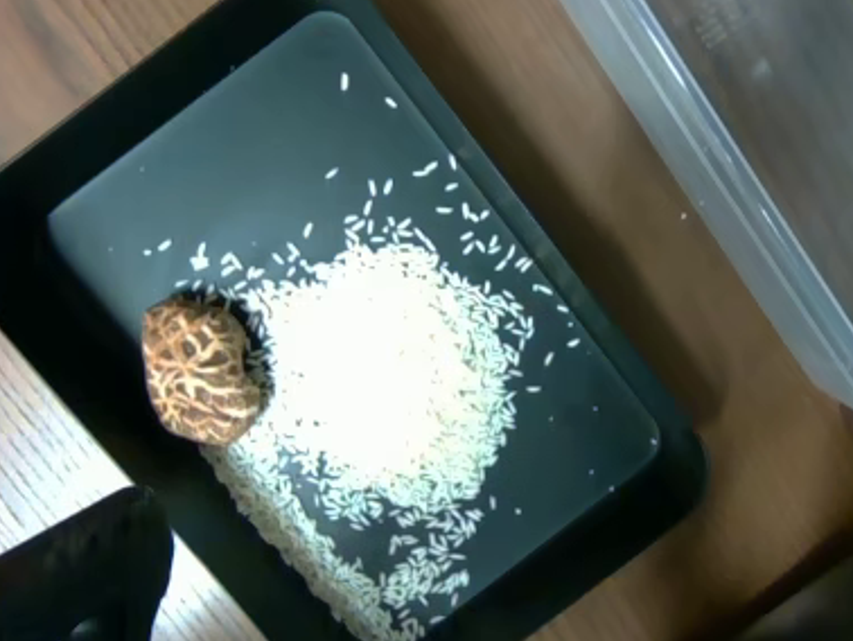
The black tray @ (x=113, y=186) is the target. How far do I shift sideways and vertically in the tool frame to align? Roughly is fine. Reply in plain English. Shift 17 cm to the left and 4 cm down.
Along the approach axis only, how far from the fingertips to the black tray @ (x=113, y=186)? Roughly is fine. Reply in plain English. About 22 cm, forward only.
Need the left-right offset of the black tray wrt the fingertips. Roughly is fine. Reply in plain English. Roughly 17 cm to the left.
